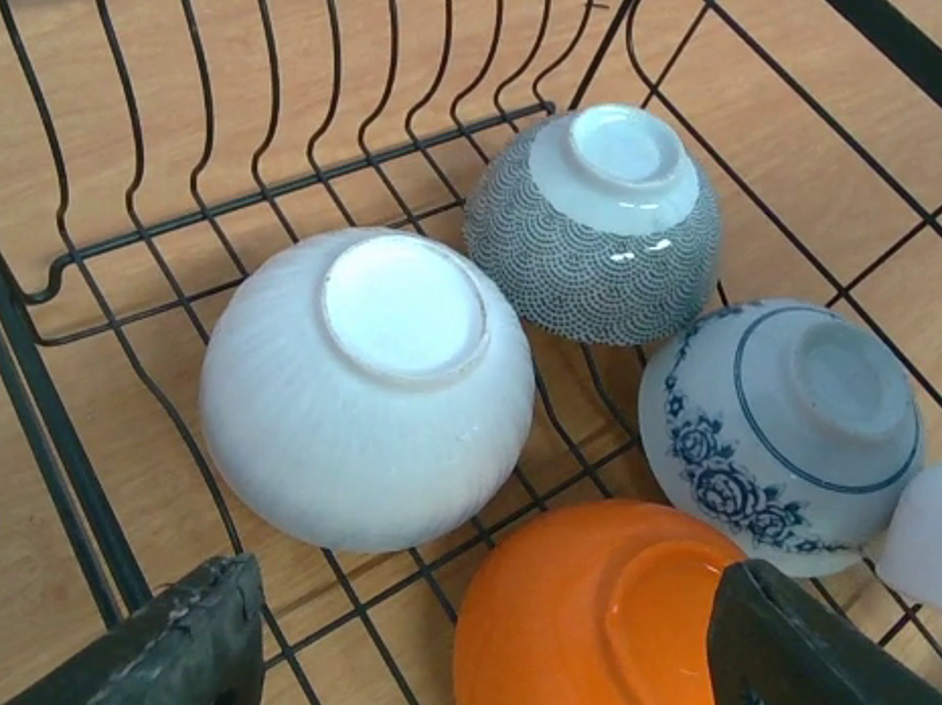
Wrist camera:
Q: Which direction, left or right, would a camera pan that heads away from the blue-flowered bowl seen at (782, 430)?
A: Left
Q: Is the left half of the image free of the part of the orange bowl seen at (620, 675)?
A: Yes
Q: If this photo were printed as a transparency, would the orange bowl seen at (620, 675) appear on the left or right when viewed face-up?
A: Right
